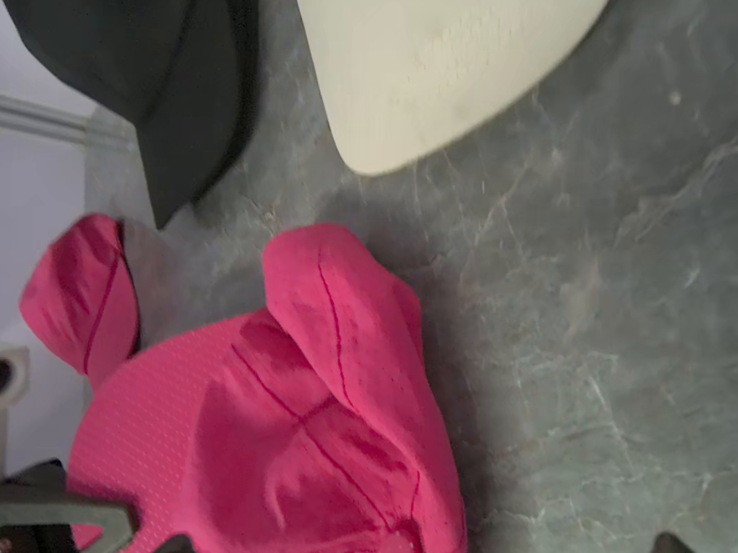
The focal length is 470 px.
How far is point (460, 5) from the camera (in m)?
0.16
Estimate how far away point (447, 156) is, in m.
0.20
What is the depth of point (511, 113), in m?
0.17
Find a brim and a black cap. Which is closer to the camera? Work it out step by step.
Brim: pixel (461, 14), depth ~ 16.4 cm
Black cap: pixel (129, 18), depth ~ 29.0 cm
Depths: 16.4 < 29.0
Closer to the camera: brim
